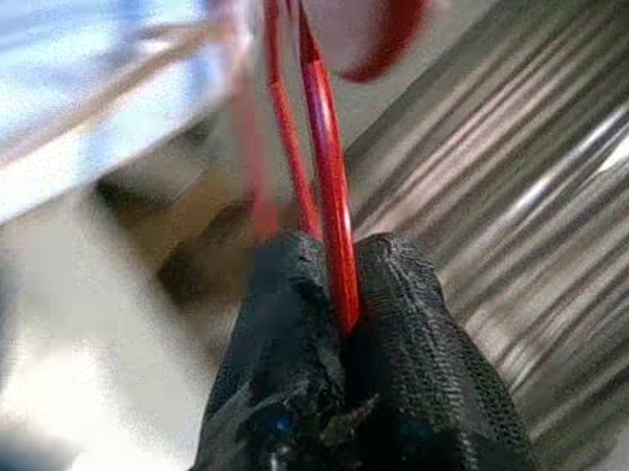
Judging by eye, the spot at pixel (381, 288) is 0.073 metres from the camera.
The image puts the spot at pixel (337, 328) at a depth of 0.072 metres.
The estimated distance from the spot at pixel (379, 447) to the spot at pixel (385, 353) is 0.010 metres.
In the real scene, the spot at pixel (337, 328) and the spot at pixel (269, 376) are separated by 0.013 metres, point to point.
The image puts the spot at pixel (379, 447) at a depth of 0.061 metres.
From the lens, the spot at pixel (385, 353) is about 0.065 metres away.
